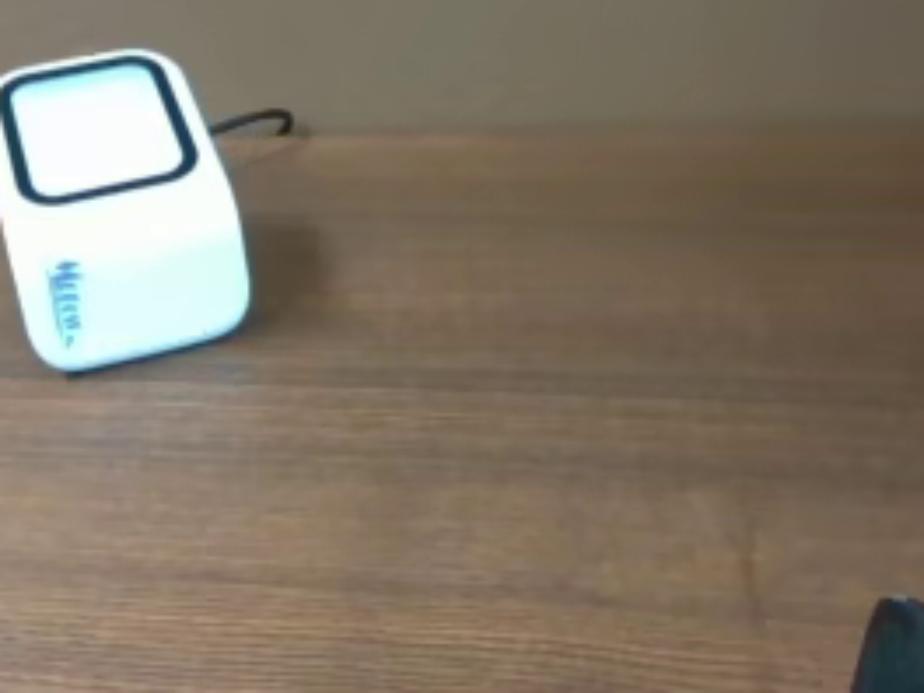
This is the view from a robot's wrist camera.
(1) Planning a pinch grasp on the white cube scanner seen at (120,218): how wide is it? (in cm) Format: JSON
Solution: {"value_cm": 8.5}
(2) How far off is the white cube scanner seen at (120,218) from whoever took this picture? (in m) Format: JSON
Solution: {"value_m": 0.429}
